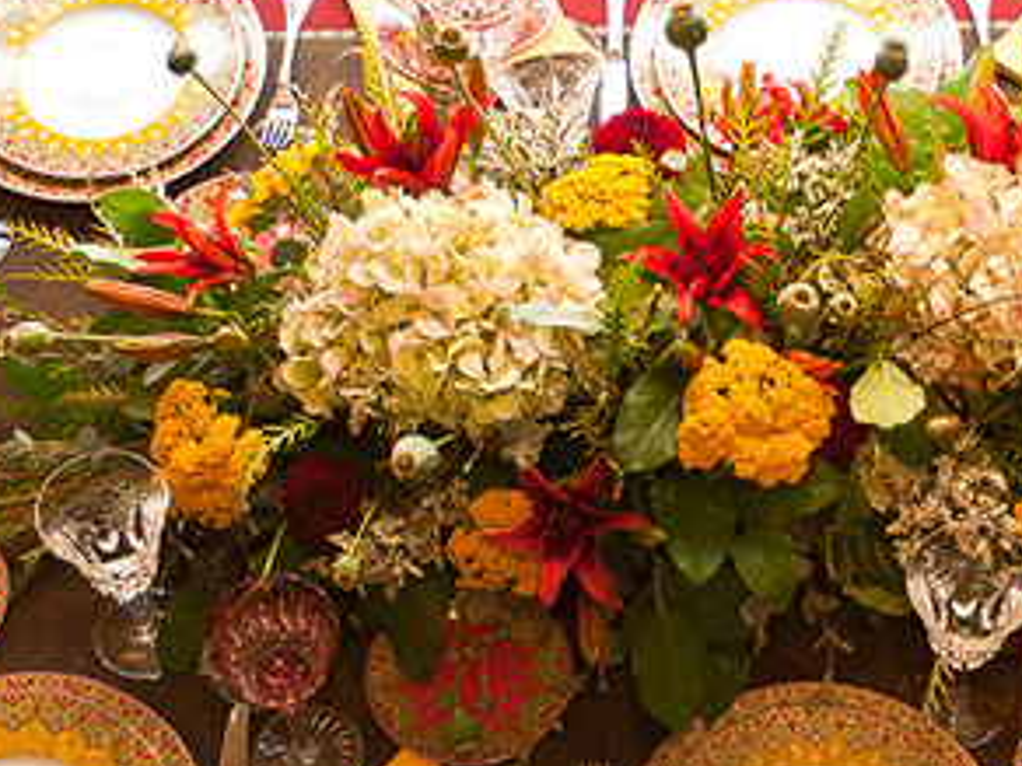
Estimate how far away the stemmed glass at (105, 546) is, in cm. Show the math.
Edge pixels: (122, 450), (111, 674)
True span ≈ 22.3 cm
Span in pixels = sqrt((122 - 111)^2 + (674 - 450)^2) = 224 px
Focal length ≈ 1740 px
Depth = focal length * true span / span in pixels = 1740 * 22.3 / 224 = 173.2 cm
